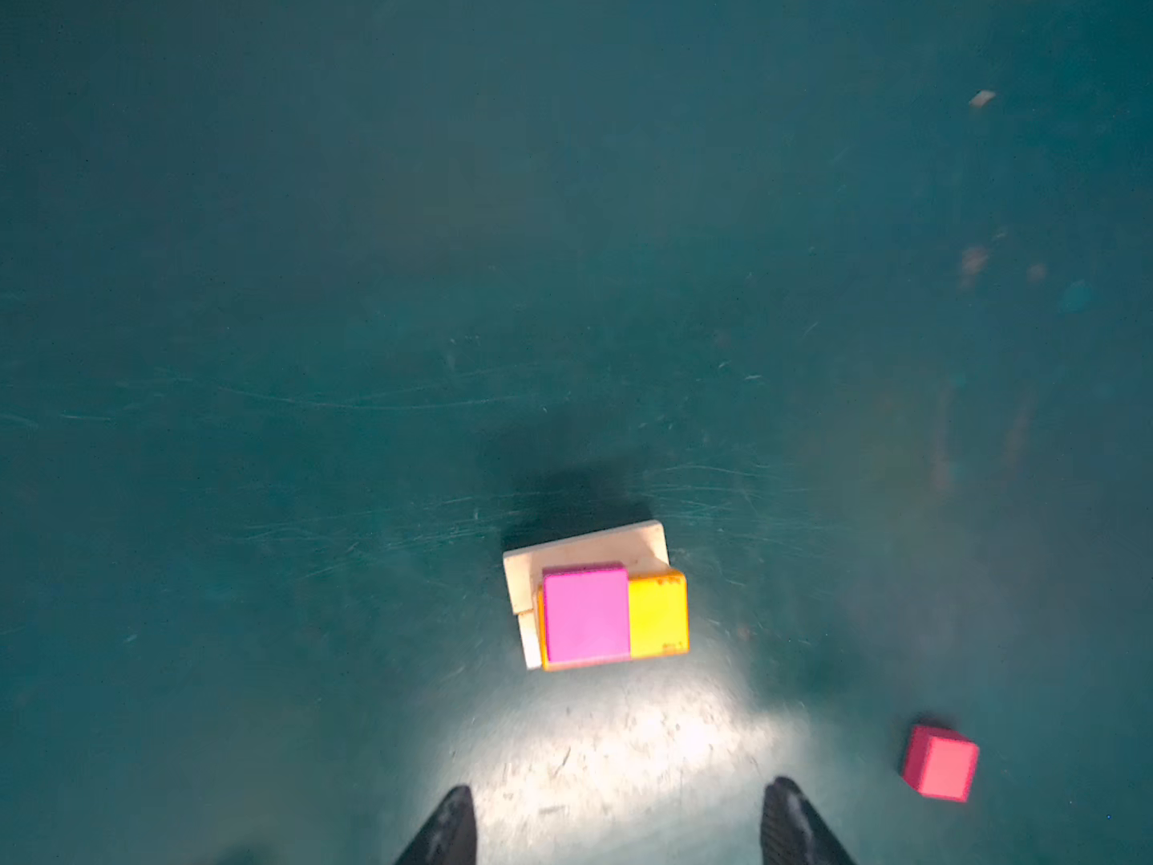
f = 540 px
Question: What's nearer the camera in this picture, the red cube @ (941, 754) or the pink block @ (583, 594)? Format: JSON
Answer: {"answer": "pink block"}

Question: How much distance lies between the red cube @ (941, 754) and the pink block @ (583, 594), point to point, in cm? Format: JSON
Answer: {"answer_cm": 24.2}

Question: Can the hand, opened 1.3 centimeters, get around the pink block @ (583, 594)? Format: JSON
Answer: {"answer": false}

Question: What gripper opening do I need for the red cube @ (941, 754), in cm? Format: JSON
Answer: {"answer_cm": 3.9}

